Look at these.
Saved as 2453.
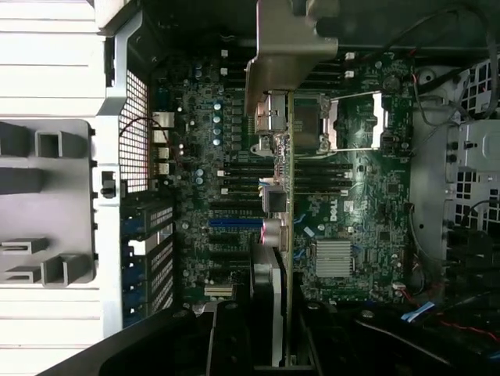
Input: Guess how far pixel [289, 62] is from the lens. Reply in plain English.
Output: Relative to the camera, pixel [289, 62] sits at a depth of 9.7 cm.
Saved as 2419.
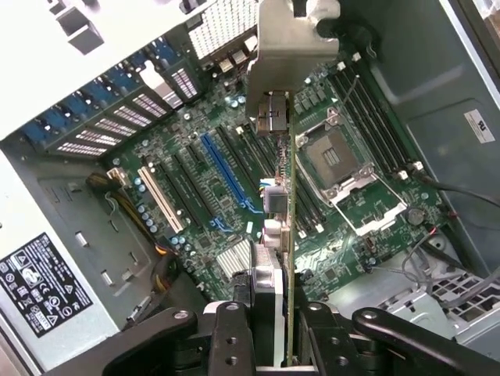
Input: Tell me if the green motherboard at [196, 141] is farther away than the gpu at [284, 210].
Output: yes
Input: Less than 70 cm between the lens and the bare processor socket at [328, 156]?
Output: yes
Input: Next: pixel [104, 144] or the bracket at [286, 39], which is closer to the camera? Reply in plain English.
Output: Comparing how far pixel [104, 144] and the bracket at [286, 39] are from the camera, the nearer is the bracket at [286, 39].
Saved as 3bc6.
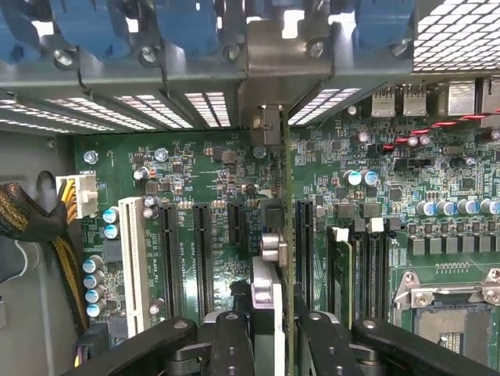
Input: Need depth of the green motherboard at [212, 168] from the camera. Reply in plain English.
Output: The distance between the camera and the green motherboard at [212, 168] comes out to 18.5 cm.
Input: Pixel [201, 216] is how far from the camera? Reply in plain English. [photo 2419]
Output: Pixel [201, 216] has a depth from the camera of 37.1 cm.
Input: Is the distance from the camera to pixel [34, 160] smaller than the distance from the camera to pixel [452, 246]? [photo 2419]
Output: yes
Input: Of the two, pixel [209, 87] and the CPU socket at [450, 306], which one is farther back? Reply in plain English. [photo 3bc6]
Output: Between the CPU socket at [450, 306] and pixel [209, 87], the one that lies farther from the camera is the CPU socket at [450, 306].
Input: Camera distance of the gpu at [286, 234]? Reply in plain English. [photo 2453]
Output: The camera depth at the gpu at [286, 234] is 13.4 cm.
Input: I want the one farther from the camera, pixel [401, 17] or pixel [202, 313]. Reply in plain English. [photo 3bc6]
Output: For pixel [401, 17] versus pixel [202, 313], the deeper object is pixel [202, 313].
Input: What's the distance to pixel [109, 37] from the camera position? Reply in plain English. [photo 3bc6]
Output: The camera is separated from pixel [109, 37] by 6.5 cm.
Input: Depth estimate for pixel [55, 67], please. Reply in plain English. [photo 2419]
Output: As far as I can tell, pixel [55, 67] is 37.9 cm from the camera.
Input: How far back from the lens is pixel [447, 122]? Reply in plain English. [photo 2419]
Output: Measured from the camera, pixel [447, 122] is 29.2 cm away.
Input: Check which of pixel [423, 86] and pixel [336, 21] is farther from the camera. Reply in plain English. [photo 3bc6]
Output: Of the two, pixel [423, 86] and pixel [336, 21], the farther is pixel [423, 86].
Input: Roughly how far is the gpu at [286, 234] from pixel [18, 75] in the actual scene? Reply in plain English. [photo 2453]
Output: Pixel [18, 75] lies at a distance from the gpu at [286, 234] of about 42.7 cm.
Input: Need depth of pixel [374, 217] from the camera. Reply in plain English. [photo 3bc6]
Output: As far as I can tell, pixel [374, 217] is 18.4 cm from the camera.
